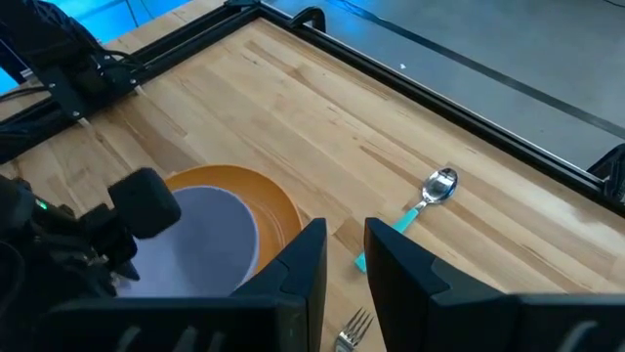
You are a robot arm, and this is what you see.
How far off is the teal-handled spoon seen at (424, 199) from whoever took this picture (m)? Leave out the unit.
0.445
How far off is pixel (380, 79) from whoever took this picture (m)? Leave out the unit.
0.594
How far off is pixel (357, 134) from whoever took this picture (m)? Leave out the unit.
0.524
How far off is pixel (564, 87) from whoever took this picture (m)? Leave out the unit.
1.891
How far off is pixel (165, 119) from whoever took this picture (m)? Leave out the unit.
0.565
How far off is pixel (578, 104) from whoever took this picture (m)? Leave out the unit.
1.810
